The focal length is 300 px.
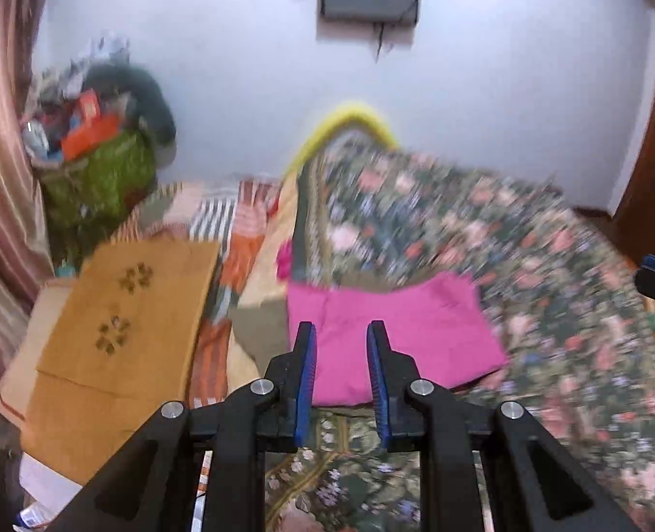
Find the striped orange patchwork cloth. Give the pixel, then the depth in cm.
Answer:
(240, 254), 67.1 cm

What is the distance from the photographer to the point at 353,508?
0.237 metres

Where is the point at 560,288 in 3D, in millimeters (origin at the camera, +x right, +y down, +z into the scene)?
(365, 40, 360)

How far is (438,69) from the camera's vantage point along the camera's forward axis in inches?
42.02

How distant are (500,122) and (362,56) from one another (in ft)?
2.617

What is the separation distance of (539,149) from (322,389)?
180.0 cm

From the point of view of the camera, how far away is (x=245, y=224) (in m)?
0.733

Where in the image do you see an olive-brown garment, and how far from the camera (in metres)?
(258, 331), 0.382 metres

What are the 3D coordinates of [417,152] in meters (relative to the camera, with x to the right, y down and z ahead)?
(0.448, -0.572, 1.363)

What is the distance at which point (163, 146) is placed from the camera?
125.7 centimetres

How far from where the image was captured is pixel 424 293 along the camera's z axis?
39.3 cm

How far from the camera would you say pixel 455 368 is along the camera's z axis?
302mm

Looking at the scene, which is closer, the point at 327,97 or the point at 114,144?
the point at 114,144

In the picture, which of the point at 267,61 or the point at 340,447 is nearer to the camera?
the point at 340,447

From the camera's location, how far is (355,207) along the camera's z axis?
0.552 metres

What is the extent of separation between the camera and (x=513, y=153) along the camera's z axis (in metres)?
1.347

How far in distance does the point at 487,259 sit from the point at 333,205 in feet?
1.016

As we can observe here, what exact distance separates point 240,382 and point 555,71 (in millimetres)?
1893

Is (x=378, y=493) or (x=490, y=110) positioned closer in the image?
(x=378, y=493)

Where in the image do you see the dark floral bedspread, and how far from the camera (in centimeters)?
(558, 331), 31.4 centimeters
